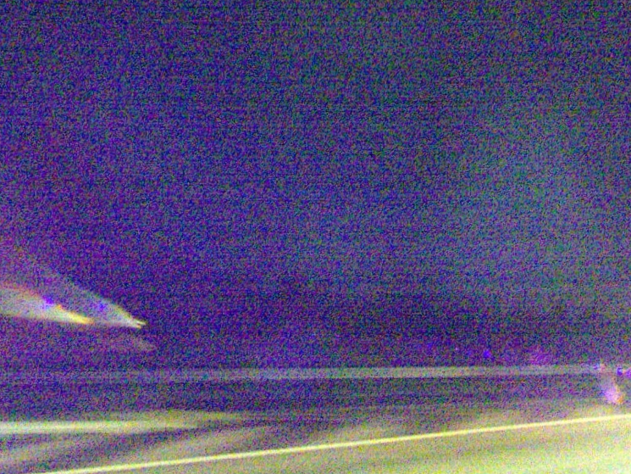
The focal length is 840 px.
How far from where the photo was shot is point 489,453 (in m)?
10.6

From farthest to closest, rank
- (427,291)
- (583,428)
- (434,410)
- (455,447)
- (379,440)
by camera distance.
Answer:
(427,291) → (434,410) → (583,428) → (379,440) → (455,447)

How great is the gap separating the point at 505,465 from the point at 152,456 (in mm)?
4439

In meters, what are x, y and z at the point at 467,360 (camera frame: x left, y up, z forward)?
(-5.41, -4.21, 29.28)

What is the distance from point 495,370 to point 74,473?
66.1 feet

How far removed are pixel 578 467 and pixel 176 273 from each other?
745 inches

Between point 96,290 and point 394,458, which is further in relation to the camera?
point 96,290

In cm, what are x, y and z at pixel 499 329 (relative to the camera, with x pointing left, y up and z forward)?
(-1437, -689, 6462)

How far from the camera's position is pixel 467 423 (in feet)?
47.6

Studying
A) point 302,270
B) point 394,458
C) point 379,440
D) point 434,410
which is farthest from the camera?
point 302,270

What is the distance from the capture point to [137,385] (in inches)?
939

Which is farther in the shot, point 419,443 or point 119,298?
point 119,298

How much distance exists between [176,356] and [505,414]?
12.4 meters

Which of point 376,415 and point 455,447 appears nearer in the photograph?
point 455,447

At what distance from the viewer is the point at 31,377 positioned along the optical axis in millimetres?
21541

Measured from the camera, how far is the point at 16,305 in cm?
2559

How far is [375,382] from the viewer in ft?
88.9

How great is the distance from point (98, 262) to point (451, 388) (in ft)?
37.3

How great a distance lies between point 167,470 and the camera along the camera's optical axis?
944 centimetres

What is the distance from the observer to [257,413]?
16.5 meters

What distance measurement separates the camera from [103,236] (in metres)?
28.5

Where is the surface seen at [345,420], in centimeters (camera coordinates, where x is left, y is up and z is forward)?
(-56, -321, 1511)

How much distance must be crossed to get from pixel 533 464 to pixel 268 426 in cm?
563
